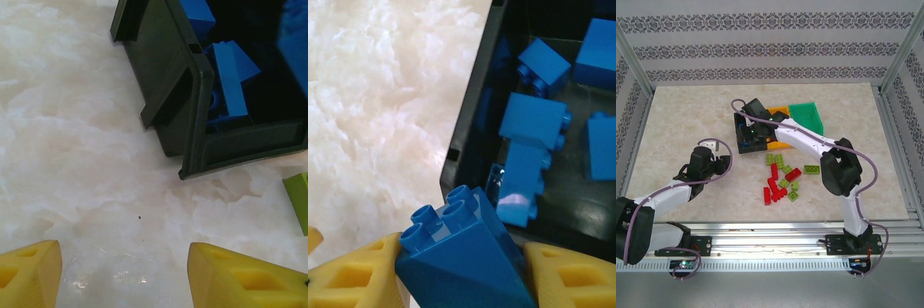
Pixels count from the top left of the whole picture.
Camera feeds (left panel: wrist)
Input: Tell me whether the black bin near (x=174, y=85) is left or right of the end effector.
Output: right
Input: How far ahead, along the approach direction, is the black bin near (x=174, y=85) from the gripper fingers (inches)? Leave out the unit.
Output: 3.5
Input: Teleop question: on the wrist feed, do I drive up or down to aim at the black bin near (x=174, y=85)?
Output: up
